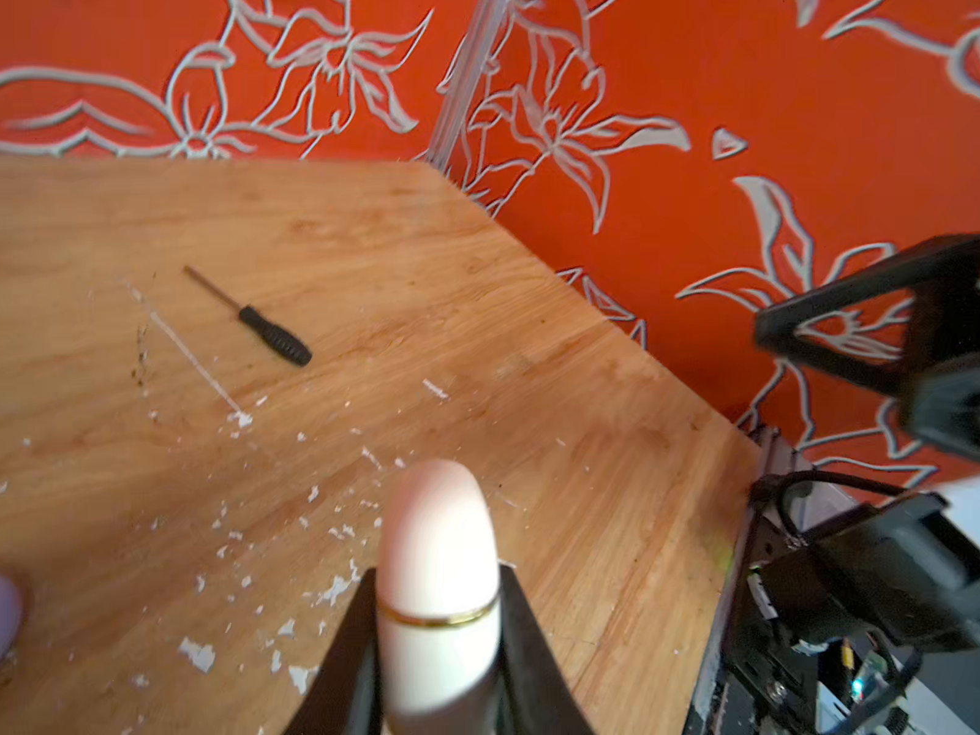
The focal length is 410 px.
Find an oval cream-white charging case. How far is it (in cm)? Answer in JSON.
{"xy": [438, 614], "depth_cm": 6.4}
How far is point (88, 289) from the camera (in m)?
0.34
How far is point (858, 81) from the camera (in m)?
0.47
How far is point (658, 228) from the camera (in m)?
0.64
